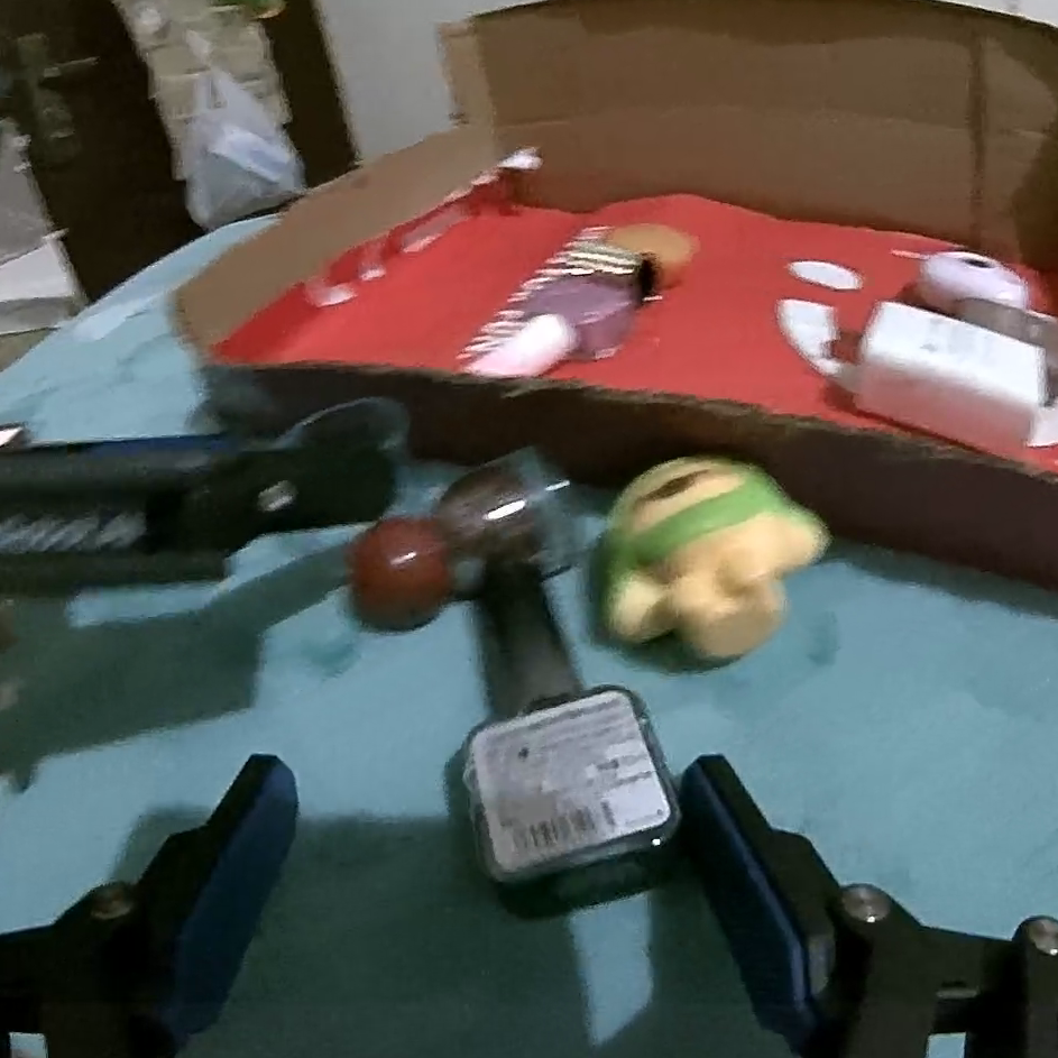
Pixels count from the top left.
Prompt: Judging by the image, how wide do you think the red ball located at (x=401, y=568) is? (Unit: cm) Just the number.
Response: 2.5

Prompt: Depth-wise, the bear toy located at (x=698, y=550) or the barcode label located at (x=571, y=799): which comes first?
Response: barcode label

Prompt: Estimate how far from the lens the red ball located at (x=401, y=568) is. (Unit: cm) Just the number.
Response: 15.4

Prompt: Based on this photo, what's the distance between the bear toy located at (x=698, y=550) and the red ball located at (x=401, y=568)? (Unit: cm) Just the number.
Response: 6.5

